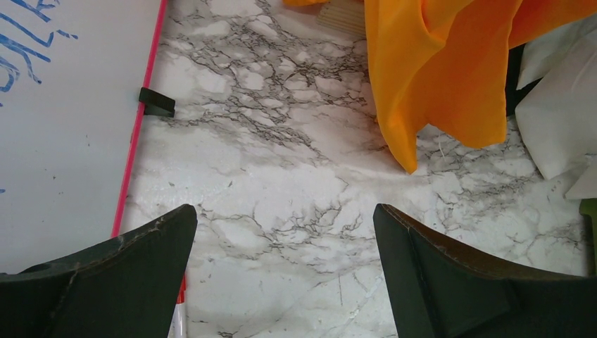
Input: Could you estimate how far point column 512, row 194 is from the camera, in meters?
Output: 0.402
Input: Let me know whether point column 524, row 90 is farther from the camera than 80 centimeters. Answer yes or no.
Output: No.
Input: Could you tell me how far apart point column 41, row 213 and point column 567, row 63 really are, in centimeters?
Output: 53.1
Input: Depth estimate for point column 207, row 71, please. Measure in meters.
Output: 0.324
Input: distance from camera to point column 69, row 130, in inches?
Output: 8.7
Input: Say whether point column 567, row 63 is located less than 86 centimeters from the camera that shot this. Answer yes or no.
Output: Yes.
